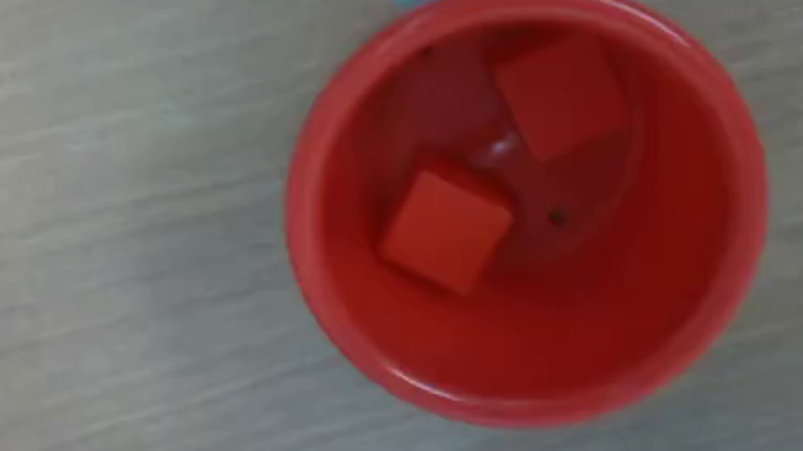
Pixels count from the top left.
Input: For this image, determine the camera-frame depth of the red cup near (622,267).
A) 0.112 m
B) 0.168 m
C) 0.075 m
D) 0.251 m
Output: D)
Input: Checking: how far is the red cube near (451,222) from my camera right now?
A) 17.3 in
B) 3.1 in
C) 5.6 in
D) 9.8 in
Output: D)
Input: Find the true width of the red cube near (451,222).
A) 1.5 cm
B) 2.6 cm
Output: B)
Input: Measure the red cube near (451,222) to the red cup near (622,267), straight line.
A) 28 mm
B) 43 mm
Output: B)
